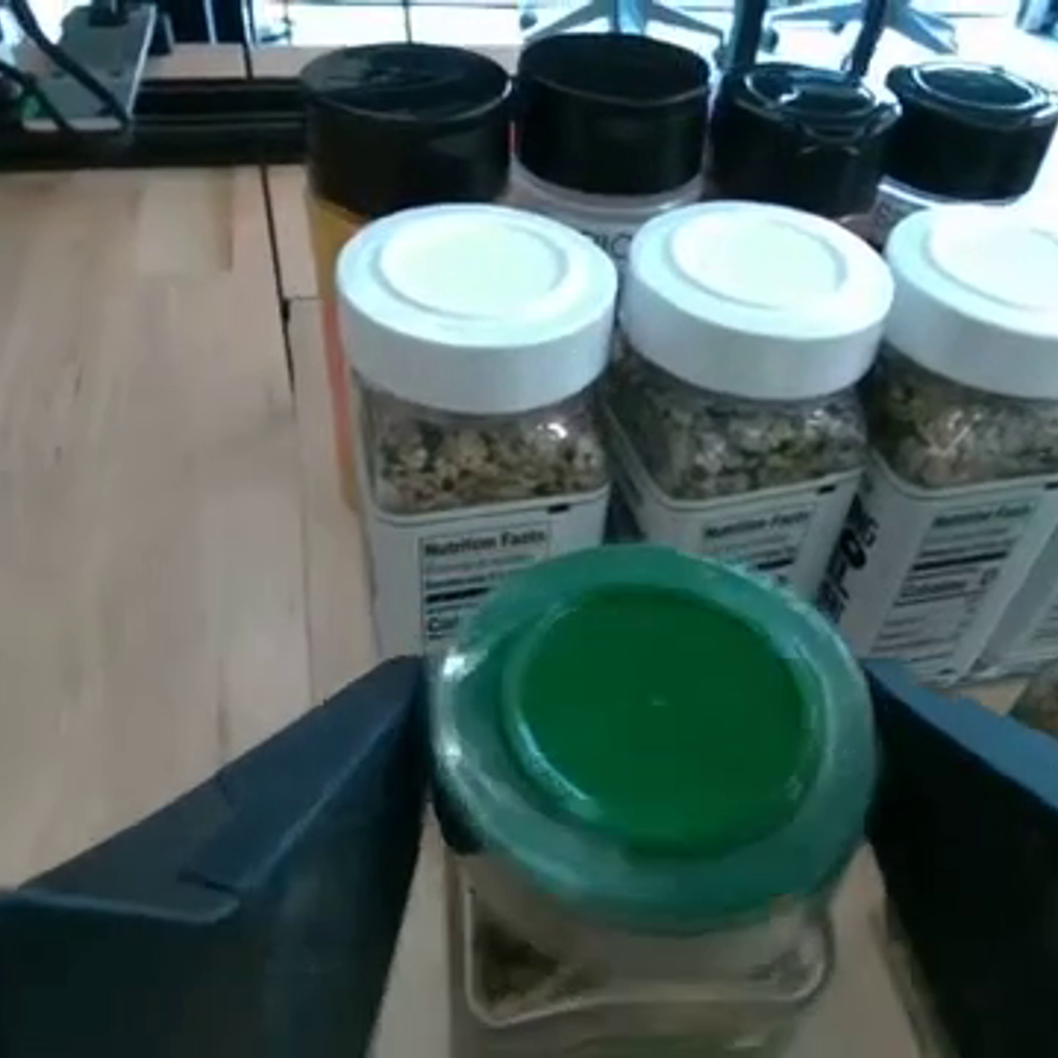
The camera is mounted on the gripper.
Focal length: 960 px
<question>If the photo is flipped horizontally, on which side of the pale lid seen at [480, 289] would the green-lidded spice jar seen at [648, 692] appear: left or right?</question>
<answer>left</answer>
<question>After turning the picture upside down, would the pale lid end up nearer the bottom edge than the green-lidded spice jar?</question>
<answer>yes</answer>
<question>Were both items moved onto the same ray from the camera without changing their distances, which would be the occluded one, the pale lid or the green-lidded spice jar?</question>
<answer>the pale lid</answer>
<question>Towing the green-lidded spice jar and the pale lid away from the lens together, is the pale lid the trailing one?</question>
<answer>no</answer>
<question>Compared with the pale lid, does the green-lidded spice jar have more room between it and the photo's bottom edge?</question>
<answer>no</answer>
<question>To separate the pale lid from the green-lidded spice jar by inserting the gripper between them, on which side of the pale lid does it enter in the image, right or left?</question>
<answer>right</answer>
